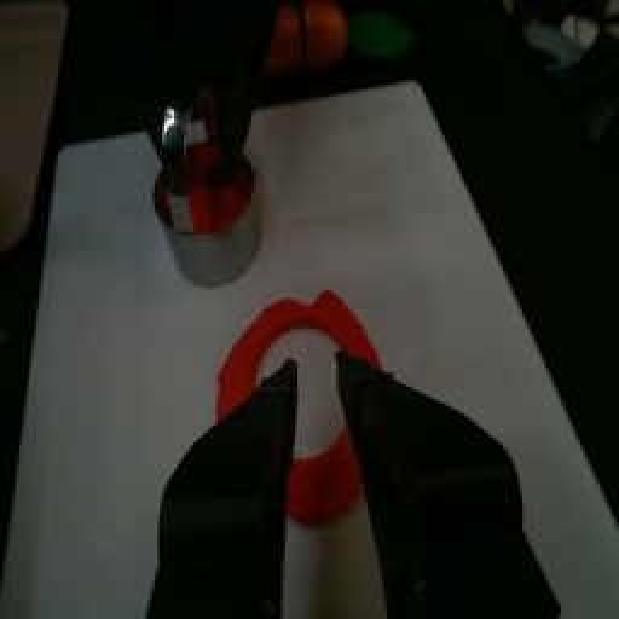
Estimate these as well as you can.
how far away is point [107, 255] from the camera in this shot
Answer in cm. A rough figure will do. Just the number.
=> 23
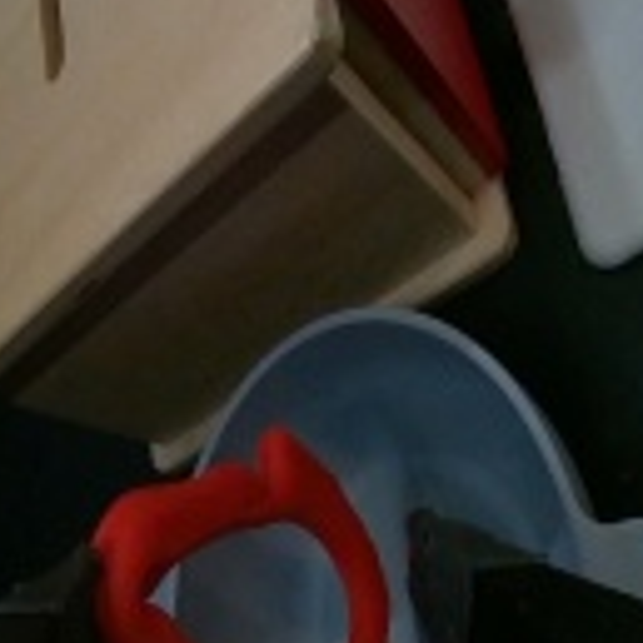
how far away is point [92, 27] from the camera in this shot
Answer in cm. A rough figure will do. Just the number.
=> 19
